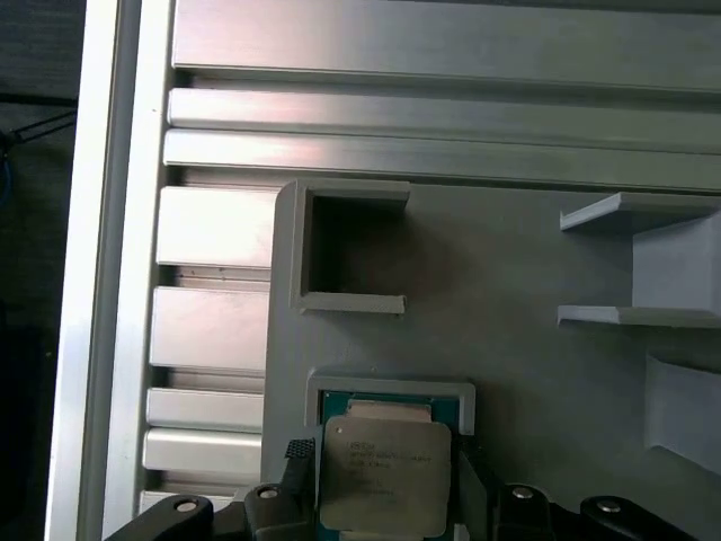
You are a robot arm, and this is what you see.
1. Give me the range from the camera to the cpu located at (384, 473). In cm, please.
Approximately 14.5 cm
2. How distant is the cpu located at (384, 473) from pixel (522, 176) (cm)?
Approximately 12.0 cm
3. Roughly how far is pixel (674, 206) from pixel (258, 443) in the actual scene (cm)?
Approximately 16.1 cm
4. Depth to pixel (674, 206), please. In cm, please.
Approximately 12.9 cm
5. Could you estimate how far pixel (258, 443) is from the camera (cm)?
Approximately 17.1 cm
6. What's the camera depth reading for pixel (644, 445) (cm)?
Approximately 16.2 cm
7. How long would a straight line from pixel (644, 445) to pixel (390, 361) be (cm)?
Approximately 9.8 cm
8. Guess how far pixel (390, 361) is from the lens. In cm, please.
Approximately 16.4 cm
